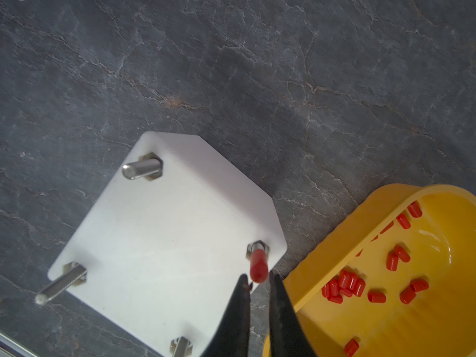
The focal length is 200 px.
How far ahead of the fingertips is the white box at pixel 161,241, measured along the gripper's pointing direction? Approx. 0.027 meters
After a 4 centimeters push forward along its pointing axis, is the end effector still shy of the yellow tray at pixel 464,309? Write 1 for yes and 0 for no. 1
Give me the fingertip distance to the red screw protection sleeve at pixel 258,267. Approx. 0.008 meters
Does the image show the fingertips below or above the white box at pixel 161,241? Below
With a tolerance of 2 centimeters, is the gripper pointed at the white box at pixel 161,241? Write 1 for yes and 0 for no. 0
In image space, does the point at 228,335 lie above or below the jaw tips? Below
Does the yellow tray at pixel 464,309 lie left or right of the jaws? Right
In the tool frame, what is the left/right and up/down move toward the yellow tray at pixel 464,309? Right 0.228 meters, down 0.137 meters
